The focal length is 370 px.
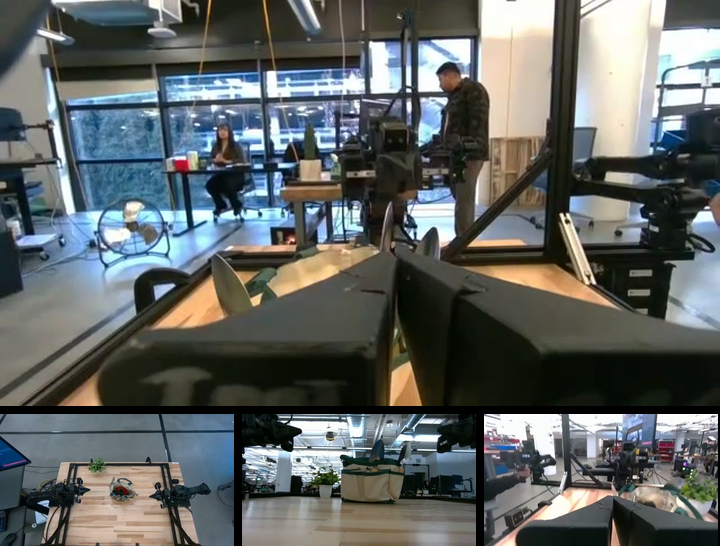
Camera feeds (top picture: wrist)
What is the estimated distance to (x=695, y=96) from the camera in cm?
407.0

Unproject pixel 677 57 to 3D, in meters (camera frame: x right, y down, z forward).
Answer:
(3.546, -1.668, 4.054)

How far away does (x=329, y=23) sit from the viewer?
4.604 m

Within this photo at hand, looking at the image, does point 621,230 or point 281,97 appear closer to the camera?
point 621,230

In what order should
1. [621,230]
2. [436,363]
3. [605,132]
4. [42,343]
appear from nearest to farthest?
[436,363] < [42,343] < [621,230] < [605,132]

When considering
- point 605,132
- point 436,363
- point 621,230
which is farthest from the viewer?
point 605,132

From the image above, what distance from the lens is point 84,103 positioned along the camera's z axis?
472.9cm

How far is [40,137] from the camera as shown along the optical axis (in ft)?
13.129

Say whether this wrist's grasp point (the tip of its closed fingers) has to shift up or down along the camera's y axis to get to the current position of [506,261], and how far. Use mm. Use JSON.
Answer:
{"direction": "down", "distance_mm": 96}

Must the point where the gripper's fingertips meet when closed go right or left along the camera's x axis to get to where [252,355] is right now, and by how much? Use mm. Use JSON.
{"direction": "left", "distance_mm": 20}

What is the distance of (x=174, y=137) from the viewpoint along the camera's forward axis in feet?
15.780

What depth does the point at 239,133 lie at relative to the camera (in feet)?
15.734

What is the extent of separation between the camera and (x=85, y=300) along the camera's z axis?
2.667 metres

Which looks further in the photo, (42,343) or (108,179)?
(108,179)

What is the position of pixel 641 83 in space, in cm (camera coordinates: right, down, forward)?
(290.9, -127.5, 375.0)

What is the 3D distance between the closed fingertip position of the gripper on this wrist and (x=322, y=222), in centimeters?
310.1

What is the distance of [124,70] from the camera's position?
15.395ft

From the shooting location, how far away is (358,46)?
4.640 metres

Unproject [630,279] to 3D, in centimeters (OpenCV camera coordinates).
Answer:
(55.1, 14.8, 74.0)

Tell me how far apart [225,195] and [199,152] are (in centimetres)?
64.7

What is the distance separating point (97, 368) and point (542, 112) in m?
5.084

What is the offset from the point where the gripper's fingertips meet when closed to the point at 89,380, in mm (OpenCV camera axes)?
(-332, 185, 315)

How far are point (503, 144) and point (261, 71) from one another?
3252mm

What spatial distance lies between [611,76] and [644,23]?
0.558 m

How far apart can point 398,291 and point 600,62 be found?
4.830 m

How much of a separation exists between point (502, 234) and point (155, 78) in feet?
15.202

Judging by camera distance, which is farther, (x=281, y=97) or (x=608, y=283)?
(x=281, y=97)
